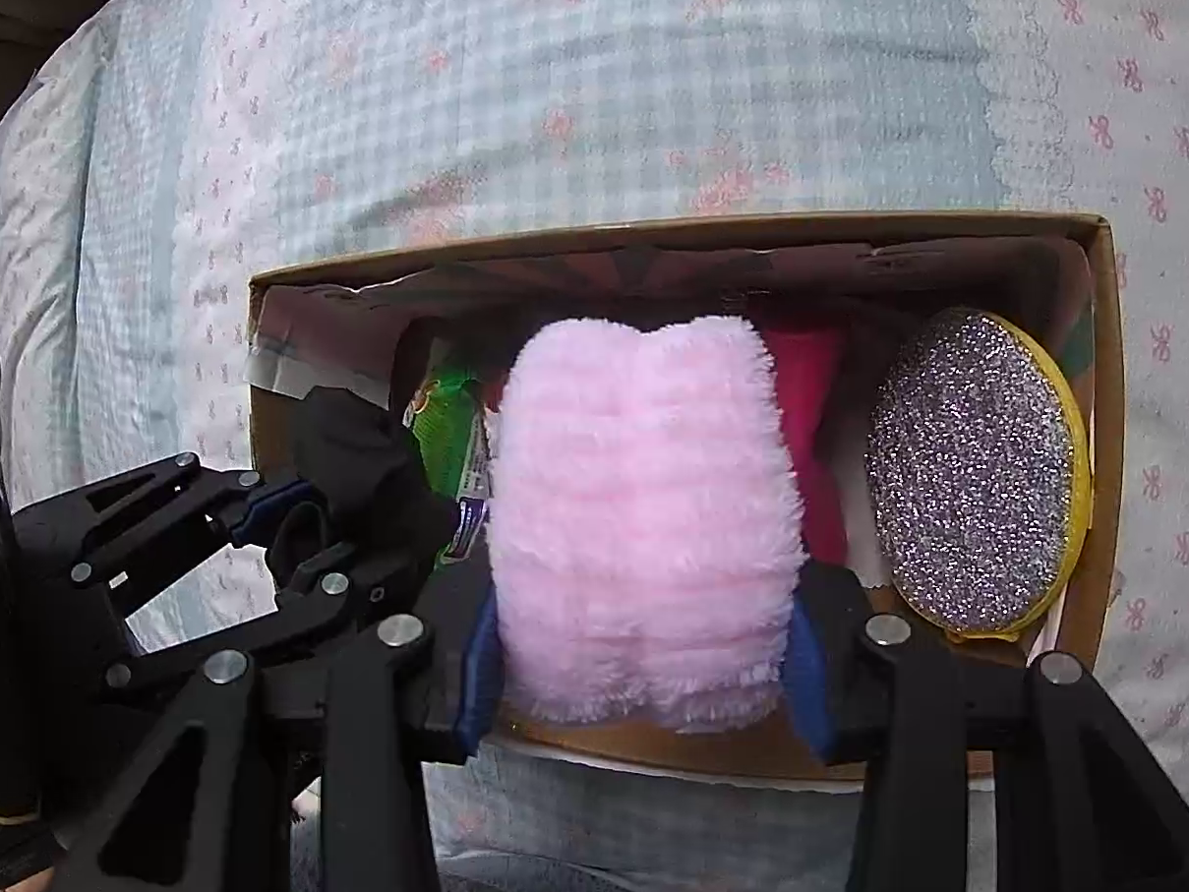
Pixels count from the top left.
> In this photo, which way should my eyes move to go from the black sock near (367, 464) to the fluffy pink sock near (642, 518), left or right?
Right
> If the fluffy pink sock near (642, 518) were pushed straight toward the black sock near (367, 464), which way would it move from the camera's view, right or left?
Left
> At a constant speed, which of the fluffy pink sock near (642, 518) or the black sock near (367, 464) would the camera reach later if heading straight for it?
The black sock
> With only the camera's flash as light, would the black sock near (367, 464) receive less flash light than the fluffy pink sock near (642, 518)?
Yes
